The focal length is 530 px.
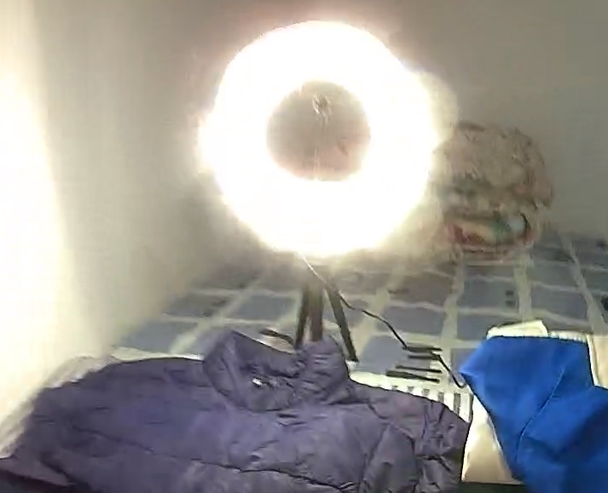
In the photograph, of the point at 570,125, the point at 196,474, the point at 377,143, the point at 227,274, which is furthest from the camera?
the point at 570,125

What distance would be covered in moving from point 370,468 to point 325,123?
427 mm

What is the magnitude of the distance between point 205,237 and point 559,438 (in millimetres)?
969

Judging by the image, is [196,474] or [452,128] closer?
[196,474]

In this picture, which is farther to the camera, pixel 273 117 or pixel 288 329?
pixel 288 329

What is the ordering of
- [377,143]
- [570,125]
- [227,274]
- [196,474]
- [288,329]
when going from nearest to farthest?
1. [196,474]
2. [377,143]
3. [288,329]
4. [227,274]
5. [570,125]

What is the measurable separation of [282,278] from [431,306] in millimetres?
310

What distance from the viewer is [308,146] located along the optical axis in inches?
27.25

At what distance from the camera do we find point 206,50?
3.876 feet

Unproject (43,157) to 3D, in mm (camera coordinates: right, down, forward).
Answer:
(-404, -157, 744)

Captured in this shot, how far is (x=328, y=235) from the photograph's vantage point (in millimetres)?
693

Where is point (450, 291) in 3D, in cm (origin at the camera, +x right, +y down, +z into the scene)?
(29.6, 8.8, 104.0)

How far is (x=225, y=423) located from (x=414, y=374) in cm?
29.0

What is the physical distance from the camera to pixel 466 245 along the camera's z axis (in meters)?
1.22

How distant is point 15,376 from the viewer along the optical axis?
68.3 centimetres

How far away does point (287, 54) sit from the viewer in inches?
24.98

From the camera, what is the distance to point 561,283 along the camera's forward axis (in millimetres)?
1071

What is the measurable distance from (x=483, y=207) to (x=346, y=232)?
2.039 ft

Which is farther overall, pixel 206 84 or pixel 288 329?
pixel 206 84

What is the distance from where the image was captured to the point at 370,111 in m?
0.65

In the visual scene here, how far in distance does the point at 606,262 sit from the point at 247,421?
3.507 feet

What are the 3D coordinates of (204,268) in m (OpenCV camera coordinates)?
(-0.230, 0.045, 1.205)

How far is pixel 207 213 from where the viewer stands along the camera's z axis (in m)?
1.23
